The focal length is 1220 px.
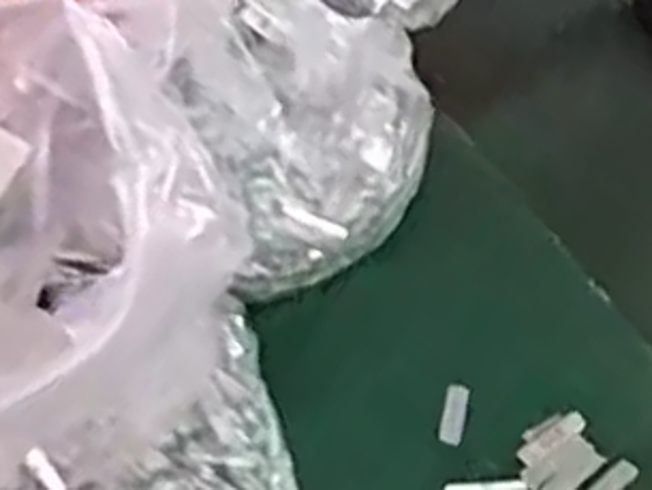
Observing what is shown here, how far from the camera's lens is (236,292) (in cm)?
46.9

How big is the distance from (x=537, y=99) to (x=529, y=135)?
0.77 inches

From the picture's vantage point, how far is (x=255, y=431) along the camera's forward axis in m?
0.443

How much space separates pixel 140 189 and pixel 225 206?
0.034 metres

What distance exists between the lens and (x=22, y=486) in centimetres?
42.0

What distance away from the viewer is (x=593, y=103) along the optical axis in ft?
1.953

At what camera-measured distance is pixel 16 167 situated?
428 mm

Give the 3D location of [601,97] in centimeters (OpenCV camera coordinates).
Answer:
(13.7, -7.3, 59.4)

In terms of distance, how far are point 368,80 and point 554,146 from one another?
0.178m

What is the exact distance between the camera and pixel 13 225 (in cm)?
43.4

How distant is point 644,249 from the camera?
0.617 meters

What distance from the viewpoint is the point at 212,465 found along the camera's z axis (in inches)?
16.89

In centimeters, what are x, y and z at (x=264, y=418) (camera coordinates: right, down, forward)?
(-2.2, 6.2, 45.1)

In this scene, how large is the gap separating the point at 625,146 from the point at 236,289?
23.6 cm

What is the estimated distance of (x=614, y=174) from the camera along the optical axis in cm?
60.6

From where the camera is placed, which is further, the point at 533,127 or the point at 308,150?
the point at 533,127

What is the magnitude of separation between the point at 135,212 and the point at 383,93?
14.9cm

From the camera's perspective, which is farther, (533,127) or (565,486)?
(533,127)

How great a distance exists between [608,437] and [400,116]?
5.73 inches

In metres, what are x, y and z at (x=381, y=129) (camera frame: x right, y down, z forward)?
(0.020, -0.042, 0.448)
